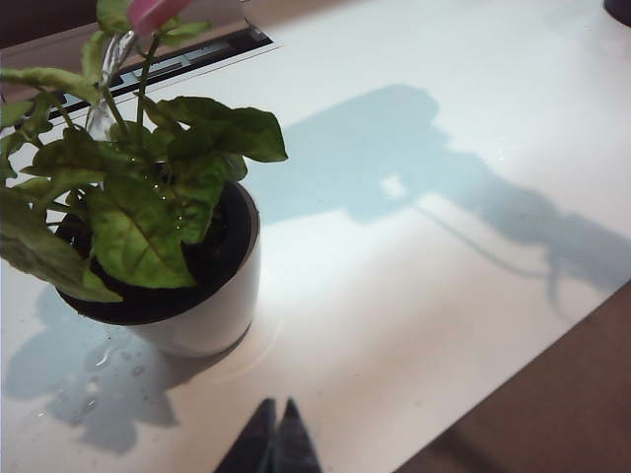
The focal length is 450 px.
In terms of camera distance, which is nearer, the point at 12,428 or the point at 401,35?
the point at 12,428

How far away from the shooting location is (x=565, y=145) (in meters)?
0.553

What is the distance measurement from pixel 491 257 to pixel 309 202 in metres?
0.201

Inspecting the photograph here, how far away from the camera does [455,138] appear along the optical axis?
22.16 inches

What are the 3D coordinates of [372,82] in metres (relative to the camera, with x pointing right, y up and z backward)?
(0.068, 0.220, -0.635)

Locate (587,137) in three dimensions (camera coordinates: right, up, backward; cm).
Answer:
(32.8, 12.5, -56.1)

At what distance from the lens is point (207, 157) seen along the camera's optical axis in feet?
0.780

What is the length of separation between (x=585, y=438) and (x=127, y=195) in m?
0.373

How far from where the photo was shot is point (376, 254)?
1.498 ft

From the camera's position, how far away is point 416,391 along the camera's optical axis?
1.223 feet

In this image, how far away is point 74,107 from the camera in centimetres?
60.5

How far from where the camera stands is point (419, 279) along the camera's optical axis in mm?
438

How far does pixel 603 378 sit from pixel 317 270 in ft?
0.872

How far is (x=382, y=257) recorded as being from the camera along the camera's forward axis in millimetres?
454

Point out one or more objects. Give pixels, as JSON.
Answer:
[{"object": "thin clear stream", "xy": [105, 84]}]

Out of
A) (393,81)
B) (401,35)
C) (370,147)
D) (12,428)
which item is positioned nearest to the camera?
(12,428)

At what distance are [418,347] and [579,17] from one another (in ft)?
2.203

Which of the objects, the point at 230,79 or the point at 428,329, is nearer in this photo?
the point at 428,329
